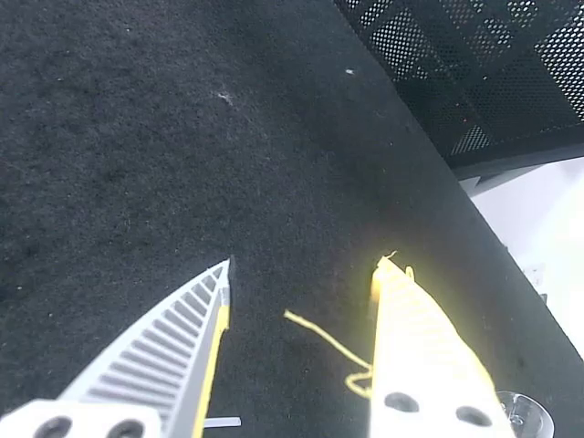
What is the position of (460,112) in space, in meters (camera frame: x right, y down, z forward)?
(0.188, -0.106, 0.438)

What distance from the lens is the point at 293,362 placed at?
212 mm

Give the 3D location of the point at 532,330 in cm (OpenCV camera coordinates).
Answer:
(22.5, 10.6, 37.4)

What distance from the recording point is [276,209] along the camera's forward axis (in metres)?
0.248

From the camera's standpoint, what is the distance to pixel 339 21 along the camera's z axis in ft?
1.314

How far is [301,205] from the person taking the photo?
0.858ft

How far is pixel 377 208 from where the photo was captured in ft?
1.014

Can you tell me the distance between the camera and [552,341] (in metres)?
0.388

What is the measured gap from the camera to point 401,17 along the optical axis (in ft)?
1.373

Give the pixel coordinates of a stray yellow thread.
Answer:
[323,335]

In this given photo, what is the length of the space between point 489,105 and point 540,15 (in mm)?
90

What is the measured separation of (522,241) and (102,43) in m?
1.714

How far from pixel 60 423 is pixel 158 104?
0.633ft

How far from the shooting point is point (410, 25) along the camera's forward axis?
418 mm

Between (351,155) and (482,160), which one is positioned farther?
(482,160)

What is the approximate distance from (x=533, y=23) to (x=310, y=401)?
0.358 meters

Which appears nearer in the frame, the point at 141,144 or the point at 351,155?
the point at 141,144

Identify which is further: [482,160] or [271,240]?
[482,160]
